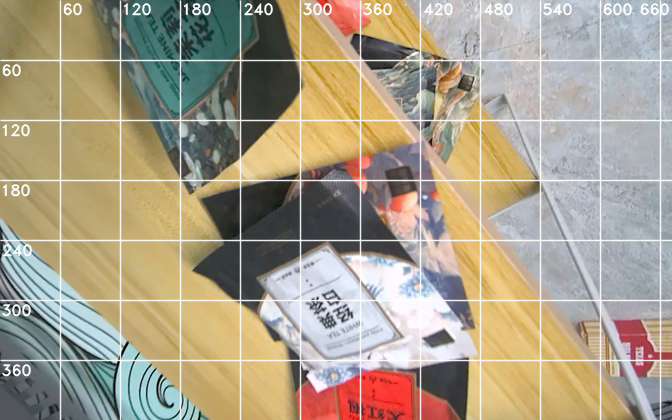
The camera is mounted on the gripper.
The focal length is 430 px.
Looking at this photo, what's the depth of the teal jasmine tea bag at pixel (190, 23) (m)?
0.112 m.
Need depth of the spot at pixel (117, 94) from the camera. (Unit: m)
0.157 m.
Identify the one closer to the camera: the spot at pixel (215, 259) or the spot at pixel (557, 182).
The spot at pixel (215, 259).
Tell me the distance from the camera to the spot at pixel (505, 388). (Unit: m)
0.194 m.
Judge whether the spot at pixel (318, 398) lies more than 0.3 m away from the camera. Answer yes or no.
No.
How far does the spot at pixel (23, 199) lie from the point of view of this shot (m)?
0.194 m.
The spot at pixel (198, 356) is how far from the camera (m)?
0.227 m.
